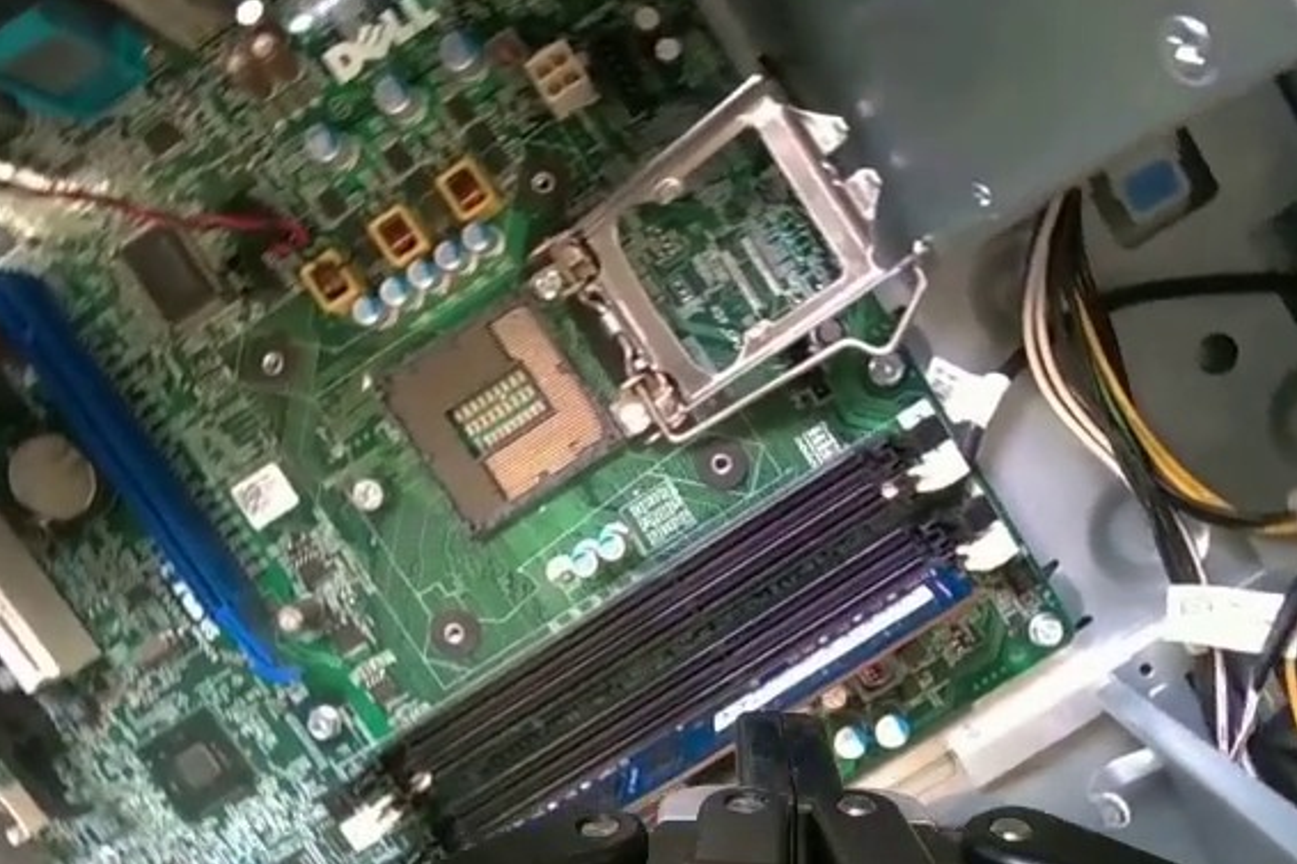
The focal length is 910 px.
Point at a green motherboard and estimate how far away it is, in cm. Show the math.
Position in the image: (264, 351)
Edges: (99, 121), (556, 638)
Span in the image = √((556 − 99)² + (638 − 121)²) = 690 px
Actual span ≈ 15.6 cm
Depth = focal length × actual span ÷ span in the image = 910 × 15.6 ÷ 690 = 20.6 cm
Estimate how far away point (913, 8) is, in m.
0.12
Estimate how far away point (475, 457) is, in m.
0.21
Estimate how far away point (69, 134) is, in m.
0.20
